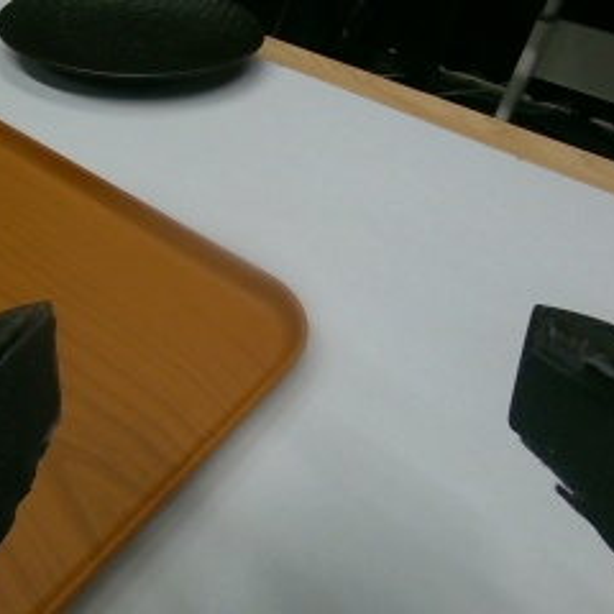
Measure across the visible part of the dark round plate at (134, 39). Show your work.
Physical span ~ 19.4 cm
Edge pixels: (3, 39), (262, 39)
Span in the image = 262 - 3 = 259 px
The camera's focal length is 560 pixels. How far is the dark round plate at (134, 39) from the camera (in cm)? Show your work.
Depth = focal length * physical span / span in the image = 560 * 19.4 / 259 = 41.9 cm
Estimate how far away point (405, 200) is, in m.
0.332
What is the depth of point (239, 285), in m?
0.262
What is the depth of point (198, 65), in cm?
41.7
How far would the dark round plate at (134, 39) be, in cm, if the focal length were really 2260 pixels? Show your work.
Depth = focal length * physical span / span in the image = 2260 * 19.4 / 259 = 169.3 cm
